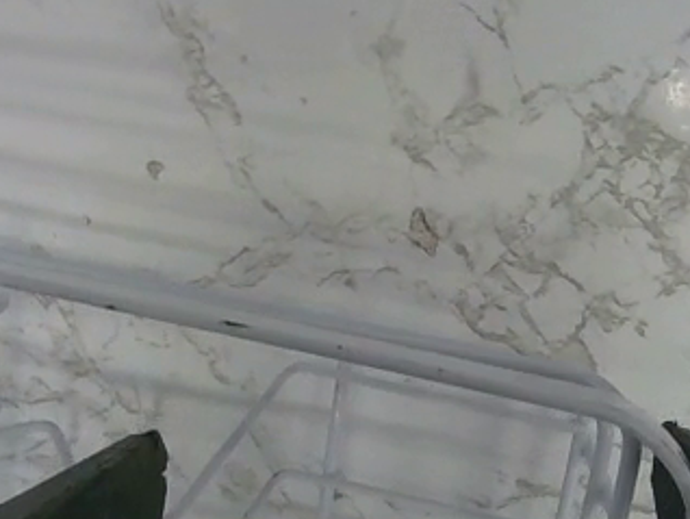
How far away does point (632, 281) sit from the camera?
0.221m

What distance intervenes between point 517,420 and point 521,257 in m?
0.045

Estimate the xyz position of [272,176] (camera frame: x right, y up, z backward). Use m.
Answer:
(-0.020, 0.023, -0.248)

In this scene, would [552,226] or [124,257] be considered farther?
[124,257]

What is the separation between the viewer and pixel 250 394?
0.255m

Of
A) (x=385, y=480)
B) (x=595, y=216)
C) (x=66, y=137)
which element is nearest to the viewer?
(x=595, y=216)

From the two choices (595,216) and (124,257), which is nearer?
(595,216)

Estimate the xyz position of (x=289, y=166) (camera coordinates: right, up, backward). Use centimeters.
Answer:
(-1.5, 2.6, -24.6)

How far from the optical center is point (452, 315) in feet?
0.773

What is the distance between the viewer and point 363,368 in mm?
244

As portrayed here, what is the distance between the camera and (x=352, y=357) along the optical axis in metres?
0.245

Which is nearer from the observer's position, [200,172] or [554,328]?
[554,328]

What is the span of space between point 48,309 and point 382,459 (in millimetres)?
115

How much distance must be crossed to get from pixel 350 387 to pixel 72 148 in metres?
0.110

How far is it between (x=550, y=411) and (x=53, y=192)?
16.2 centimetres

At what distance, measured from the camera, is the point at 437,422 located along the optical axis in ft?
0.785

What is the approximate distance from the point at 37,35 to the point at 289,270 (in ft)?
0.338

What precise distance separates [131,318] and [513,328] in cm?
11.6

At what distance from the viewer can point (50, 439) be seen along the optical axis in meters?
0.277

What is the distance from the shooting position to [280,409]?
0.253m

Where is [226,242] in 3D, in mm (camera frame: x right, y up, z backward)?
(-34, 5, -253)

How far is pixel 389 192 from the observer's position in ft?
0.782

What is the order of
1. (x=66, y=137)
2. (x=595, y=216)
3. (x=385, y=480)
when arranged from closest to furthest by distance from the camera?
1. (x=595, y=216)
2. (x=385, y=480)
3. (x=66, y=137)
